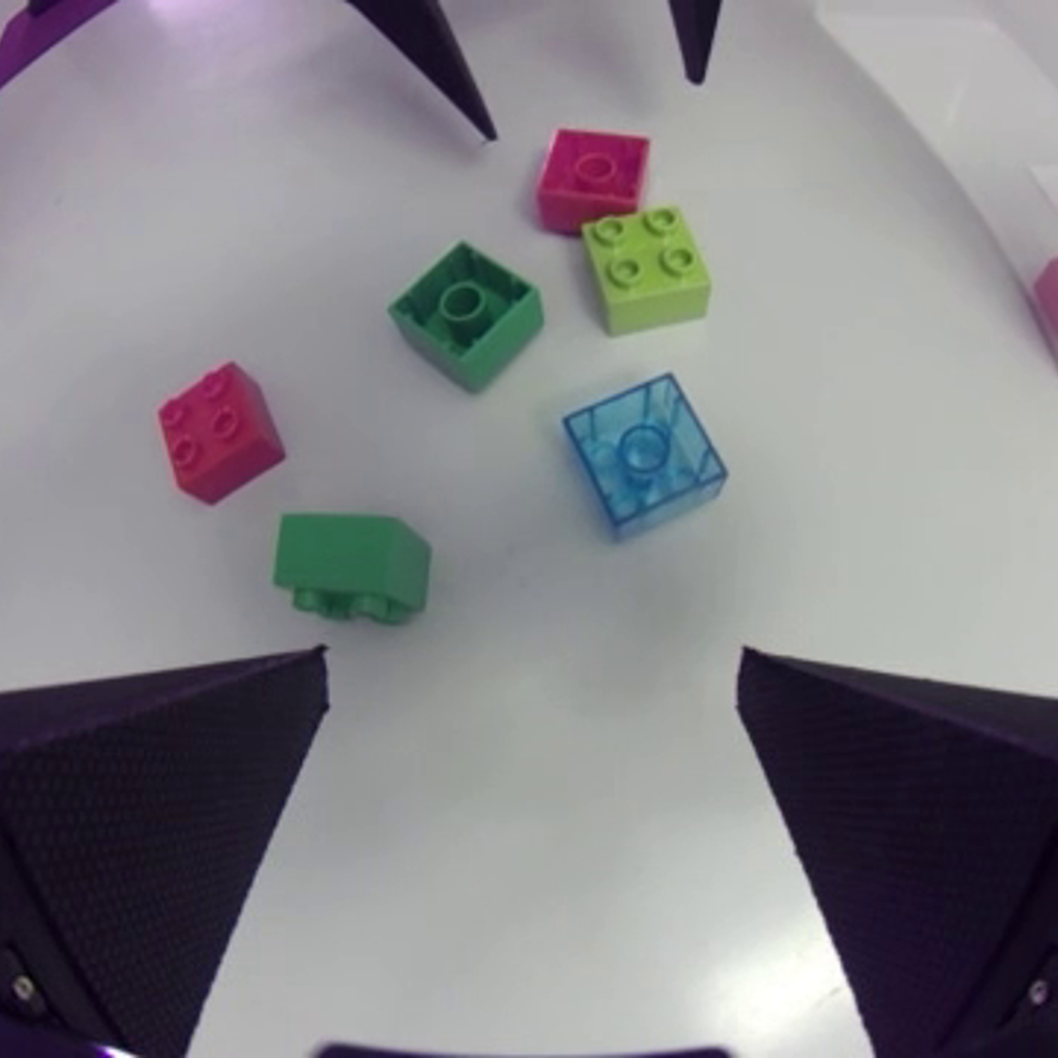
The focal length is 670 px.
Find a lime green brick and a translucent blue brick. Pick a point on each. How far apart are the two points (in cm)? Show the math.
Lime green brick: pixel (642, 251), depth ≈ 18.7 cm
Translucent blue brick: pixel (648, 456), depth ≈ 16.6 cm
Difference in the image plane ≈ 6.3 cm
Depth difference = 18.7 - 16.6 = 2.1 cm
Distance = √(difference in the image plane² + depth difference²) = √(6.3² + 2.1²) = 6.6 cm
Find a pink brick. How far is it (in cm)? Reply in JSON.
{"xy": [589, 189], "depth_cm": 19.9}
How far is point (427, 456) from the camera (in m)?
0.196
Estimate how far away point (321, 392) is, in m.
0.207
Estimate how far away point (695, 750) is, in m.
0.163
